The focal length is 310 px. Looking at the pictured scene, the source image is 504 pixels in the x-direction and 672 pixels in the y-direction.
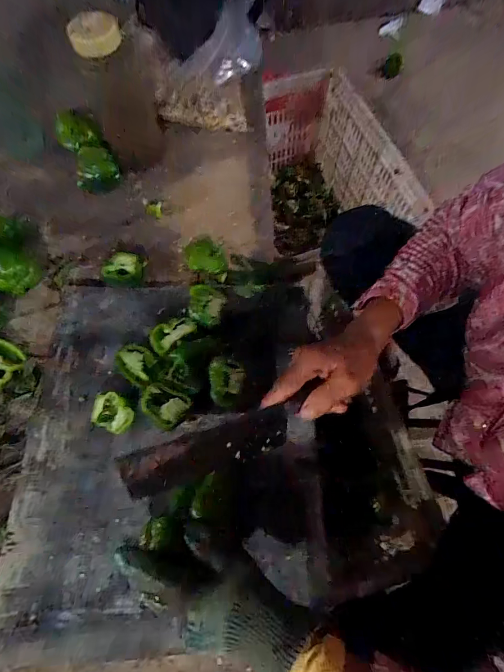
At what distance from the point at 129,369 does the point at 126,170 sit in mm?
394

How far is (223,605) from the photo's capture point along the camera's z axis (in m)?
0.260

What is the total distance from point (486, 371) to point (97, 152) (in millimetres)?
643

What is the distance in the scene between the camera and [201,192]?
63.0 centimetres

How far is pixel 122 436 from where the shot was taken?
40.2cm

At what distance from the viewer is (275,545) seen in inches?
14.62

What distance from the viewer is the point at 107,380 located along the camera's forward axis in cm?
43.7

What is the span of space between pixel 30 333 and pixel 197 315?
27.4 cm

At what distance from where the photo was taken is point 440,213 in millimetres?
359

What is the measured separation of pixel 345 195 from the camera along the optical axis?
0.949 meters

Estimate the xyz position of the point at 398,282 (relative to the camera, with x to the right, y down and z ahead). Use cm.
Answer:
(16.4, -6.0, 35.0)

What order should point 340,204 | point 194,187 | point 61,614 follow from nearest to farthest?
point 61,614 < point 194,187 < point 340,204

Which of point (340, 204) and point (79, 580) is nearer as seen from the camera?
point (79, 580)

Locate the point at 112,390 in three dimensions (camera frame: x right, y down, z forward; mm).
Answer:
(-192, 74, 430)

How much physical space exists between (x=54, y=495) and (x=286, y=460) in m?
0.290

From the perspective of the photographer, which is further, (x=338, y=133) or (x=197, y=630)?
(x=338, y=133)

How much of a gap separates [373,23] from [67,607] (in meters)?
1.939

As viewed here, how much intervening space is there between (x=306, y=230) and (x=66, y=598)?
928mm

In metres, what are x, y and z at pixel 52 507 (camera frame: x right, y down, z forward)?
(-0.242, 0.208, 0.380)

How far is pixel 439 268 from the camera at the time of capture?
34.9 centimetres

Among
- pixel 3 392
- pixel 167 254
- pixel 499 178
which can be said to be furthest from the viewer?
pixel 167 254

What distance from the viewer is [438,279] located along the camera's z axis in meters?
0.351

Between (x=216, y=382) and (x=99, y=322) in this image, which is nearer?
(x=216, y=382)
